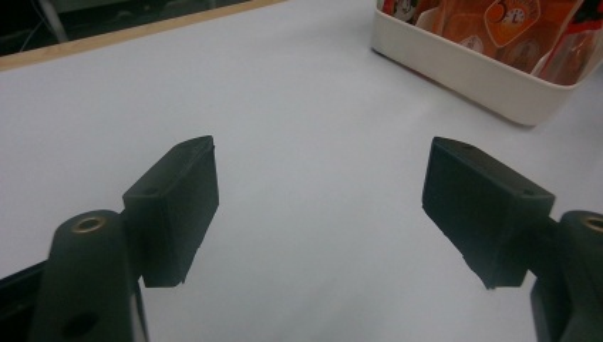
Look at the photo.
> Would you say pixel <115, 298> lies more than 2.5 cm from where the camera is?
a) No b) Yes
b
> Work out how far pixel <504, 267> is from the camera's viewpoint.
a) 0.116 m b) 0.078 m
b
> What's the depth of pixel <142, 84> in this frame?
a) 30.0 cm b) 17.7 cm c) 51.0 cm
a
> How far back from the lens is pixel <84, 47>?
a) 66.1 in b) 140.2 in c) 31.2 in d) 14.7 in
d
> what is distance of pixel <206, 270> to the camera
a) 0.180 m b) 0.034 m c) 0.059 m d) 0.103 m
a
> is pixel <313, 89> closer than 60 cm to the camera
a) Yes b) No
a
